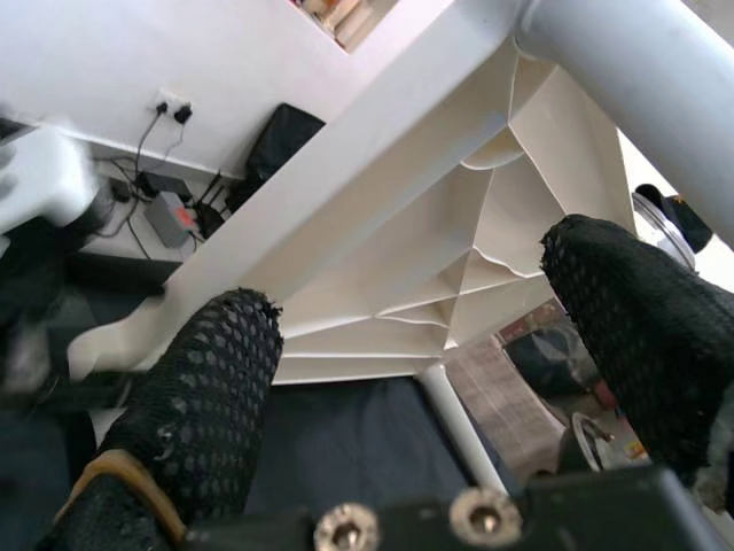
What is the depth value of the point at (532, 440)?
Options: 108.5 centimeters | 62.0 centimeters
108.5 centimeters
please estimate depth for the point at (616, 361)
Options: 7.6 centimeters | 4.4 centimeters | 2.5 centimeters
7.6 centimeters
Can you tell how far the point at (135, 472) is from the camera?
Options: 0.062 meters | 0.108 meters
0.062 meters
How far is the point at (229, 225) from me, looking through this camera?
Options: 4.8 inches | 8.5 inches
8.5 inches
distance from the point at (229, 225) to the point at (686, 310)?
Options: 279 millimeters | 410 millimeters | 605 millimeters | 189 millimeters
189 millimeters
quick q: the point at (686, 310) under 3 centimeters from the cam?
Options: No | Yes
No
